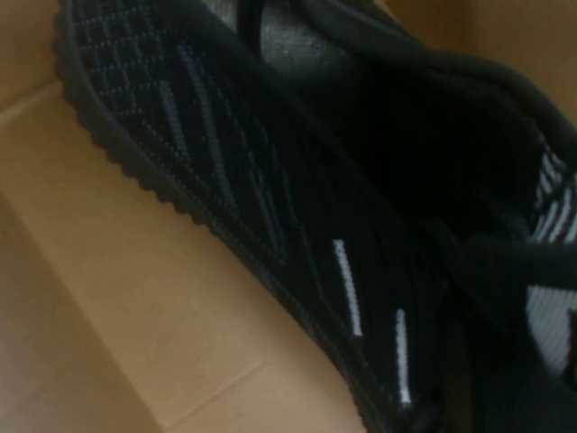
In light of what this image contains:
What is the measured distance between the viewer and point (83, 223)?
24.4 cm

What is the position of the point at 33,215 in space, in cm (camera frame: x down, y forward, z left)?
(-0.3, 24.2, 10.9)

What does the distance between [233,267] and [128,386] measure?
70mm

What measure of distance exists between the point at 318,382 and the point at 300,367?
11 mm

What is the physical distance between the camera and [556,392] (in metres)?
0.074

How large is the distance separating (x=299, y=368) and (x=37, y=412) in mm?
116

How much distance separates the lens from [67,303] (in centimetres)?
24.3

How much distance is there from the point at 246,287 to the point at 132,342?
5.6 centimetres

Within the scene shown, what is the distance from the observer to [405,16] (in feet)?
0.871

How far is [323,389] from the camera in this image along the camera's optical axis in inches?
9.80

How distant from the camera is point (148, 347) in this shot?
244 mm

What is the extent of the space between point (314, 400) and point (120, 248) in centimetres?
11.2

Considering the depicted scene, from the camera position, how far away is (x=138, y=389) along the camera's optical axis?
0.243 metres

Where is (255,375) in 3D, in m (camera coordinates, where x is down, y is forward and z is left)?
(0.070, 0.247, 0.011)

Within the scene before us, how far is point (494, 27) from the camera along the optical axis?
221 mm

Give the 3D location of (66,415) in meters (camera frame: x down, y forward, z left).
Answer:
(0.084, 0.239, 0.094)

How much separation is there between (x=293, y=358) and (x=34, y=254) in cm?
12.4

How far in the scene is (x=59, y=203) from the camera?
0.243 meters
